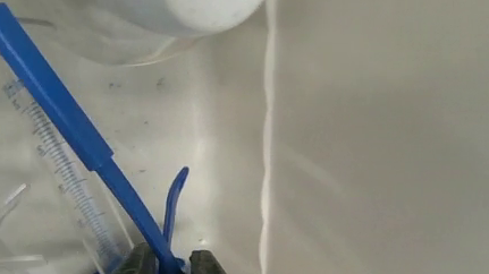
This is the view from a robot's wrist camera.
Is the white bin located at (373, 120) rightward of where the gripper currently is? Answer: yes
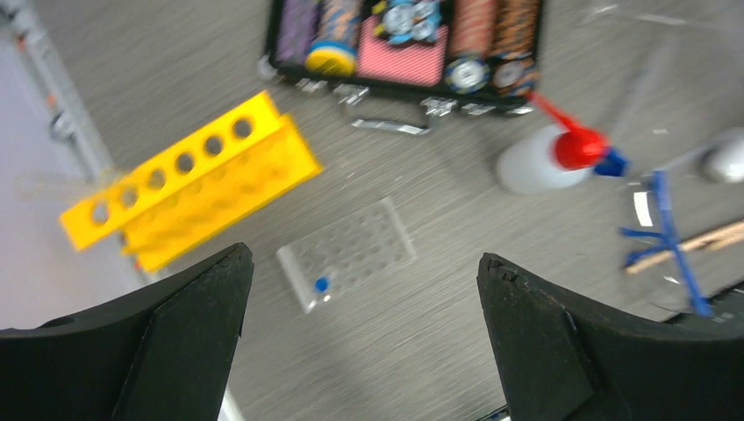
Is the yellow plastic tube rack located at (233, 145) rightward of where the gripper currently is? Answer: no
